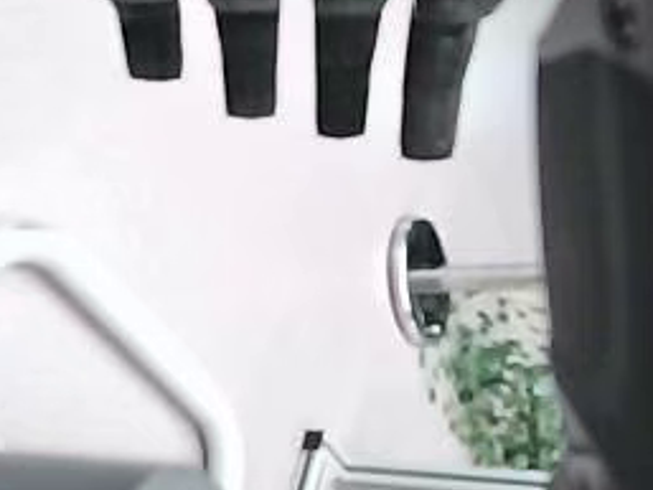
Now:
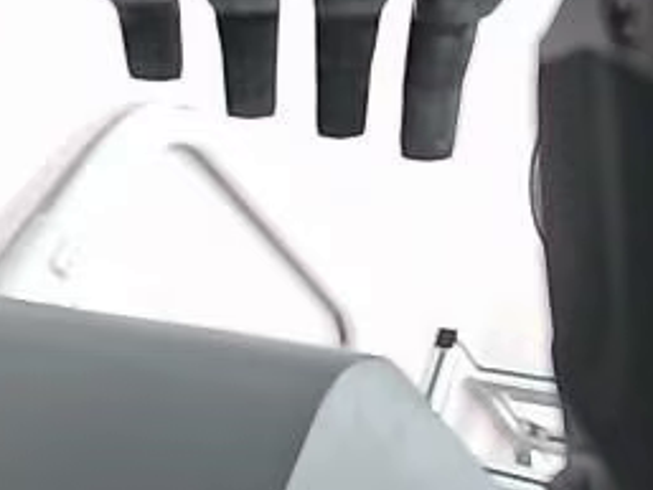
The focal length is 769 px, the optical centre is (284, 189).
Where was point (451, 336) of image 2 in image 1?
[317, 438]
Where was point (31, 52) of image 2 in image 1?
out of view
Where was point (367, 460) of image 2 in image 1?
out of view
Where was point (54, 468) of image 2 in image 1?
out of view
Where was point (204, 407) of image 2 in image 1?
out of view
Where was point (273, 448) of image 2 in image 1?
out of view
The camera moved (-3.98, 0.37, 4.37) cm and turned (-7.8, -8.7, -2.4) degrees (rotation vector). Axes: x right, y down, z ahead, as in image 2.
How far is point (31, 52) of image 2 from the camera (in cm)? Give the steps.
Same point in image 1: out of view, so can't triangulate
Depth: about 64.9 cm
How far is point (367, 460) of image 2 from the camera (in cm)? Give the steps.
Same point in image 1: out of view, so can't triangulate
Depth: about 33.6 cm
